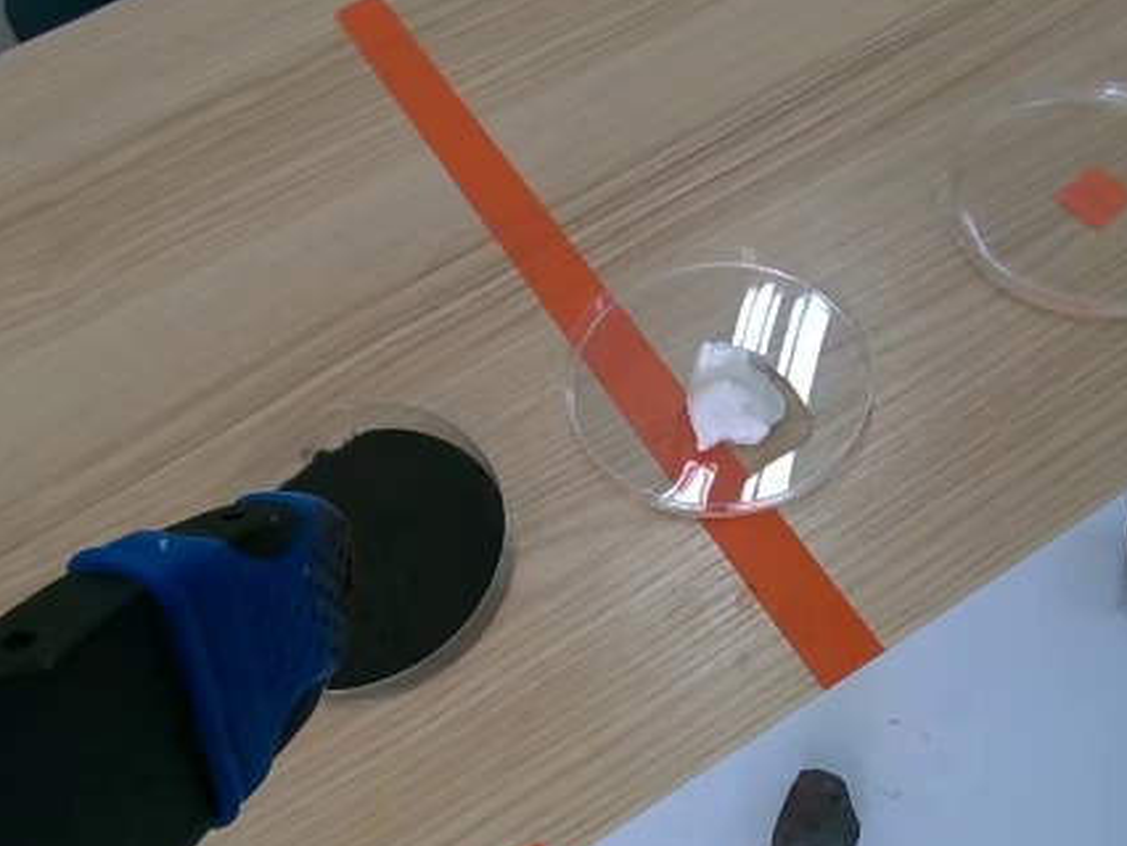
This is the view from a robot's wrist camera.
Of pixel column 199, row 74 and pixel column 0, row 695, pixel column 0, row 695 is higher.
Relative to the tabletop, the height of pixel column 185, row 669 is 7.2 inches.
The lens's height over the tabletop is 10.4 inches.
